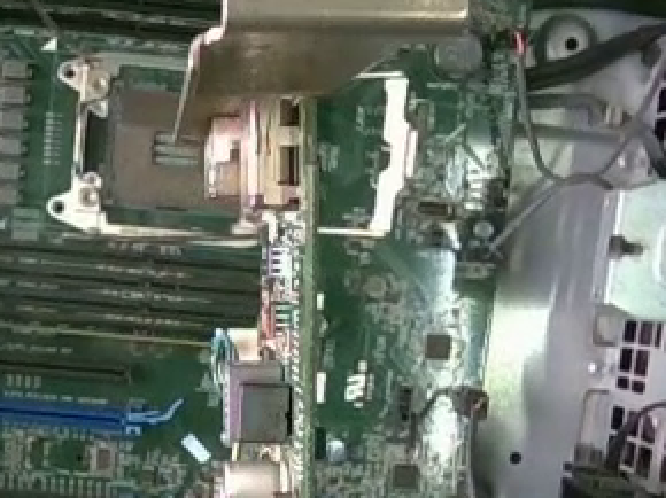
[request] please estimate depth for the spot at (589, 428)
1: 0.77 meters 2: 0.43 meters
[reply] 2
[request] Not the pixel distance, the real one: how far is the spot at (547, 235) from the spot at (520, 28)?
1: 0.19 meters 2: 0.09 meters
[reply] 2
[request] Find the depth of the spot at (150, 294).
1: 0.66 meters 2: 0.38 meters
[reply] 2
[request] Depth difference? the spot at (214, 430) vs. the spot at (352, 37).
1: 0.07 meters 2: 0.14 meters 3: 0.59 meters 4: 0.29 meters
[reply] 4
[request] Tell me the distance from the viewpoint to the spot at (520, 28).
1: 0.20 meters 2: 0.41 meters 3: 0.59 meters 4: 0.29 meters
[reply] 2
[request] I'd like the distance from the camera to the spot at (338, 372).
1: 0.26 meters 2: 0.17 meters 3: 0.40 meters
[reply] 3
[request] Camera distance of the spot at (547, 235)?
1: 0.42 meters 2: 0.69 meters
[reply] 1
